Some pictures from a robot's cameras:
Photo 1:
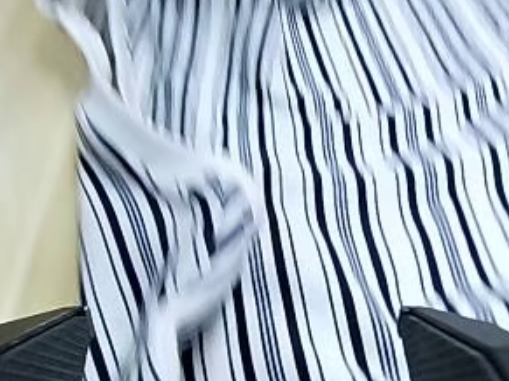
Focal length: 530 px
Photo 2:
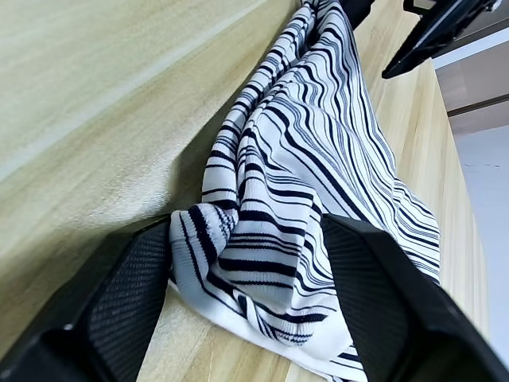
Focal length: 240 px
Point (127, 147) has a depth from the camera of 9.1cm.
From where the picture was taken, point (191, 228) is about 8.9cm away.
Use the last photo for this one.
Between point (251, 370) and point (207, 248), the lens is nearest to point (207, 248).
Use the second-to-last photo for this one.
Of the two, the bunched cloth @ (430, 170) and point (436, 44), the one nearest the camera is the bunched cloth @ (430, 170).
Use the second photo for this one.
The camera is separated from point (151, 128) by 9.8cm.
